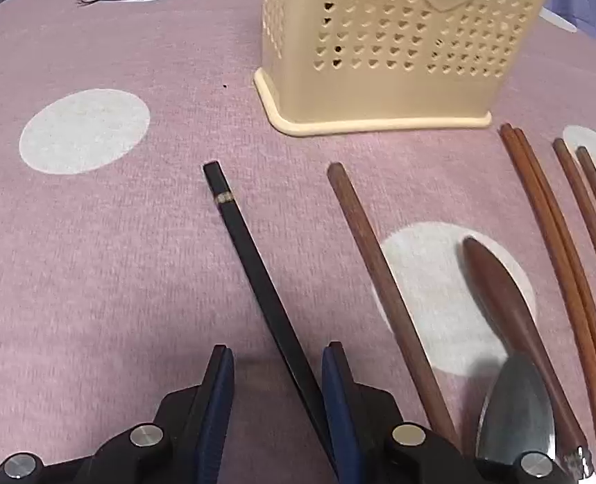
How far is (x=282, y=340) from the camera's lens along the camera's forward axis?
5.27 inches

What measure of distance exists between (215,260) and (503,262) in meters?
0.118

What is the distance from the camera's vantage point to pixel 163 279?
0.472 feet

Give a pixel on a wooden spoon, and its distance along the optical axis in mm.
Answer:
[506,295], 143 mm

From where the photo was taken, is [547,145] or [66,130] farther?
[547,145]

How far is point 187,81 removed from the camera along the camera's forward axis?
21.9 centimetres

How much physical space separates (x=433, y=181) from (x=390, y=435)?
140mm

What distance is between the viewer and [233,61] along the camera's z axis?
23.5cm

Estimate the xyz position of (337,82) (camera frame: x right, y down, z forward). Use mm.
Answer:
(18, -71, 181)

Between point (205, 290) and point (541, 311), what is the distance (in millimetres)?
134

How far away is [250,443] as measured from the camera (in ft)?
0.376

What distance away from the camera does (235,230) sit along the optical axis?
15.8cm

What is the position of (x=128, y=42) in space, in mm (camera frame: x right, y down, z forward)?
(-111, -133, 243)

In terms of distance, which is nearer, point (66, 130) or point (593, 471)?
point (593, 471)

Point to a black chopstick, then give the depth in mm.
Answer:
[256, 268], 150 mm

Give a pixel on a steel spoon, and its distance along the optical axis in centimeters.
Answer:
(517, 414), 10.9 centimeters

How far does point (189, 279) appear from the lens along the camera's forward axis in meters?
0.145

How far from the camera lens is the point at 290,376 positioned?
0.424ft

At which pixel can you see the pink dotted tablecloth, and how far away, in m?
[55, 268], 0.141 m

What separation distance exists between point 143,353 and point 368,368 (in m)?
0.073

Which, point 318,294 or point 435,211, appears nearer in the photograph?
point 318,294

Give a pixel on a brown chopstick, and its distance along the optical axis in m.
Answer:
[381,282], 0.151 m
